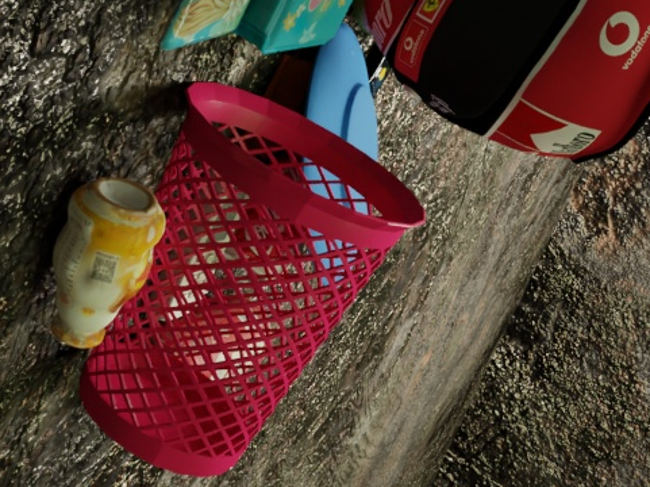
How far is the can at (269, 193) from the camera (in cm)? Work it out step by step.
Endpoints: (221, 155), (313, 250)
Physical span ≈ 11.2 cm
Span in pixels = √((313 - 221)² + (250 - 155)²) = 132 px
Focal length ≈ 1240 px
Distance = focal length · physical span / span in pixels = 1240 · 11.2 / 132 = 105.2 cm
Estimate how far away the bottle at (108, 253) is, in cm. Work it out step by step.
Endpoints: (128, 179), (72, 347)
Physical span ≈ 11.3 cm
Span in pixels = √((128 - 72)² + (347 - 179)²) = 177 px
Distance = focal length · physical span / span in pixels = 1240 · 11.3 / 177 = 79.2 cm
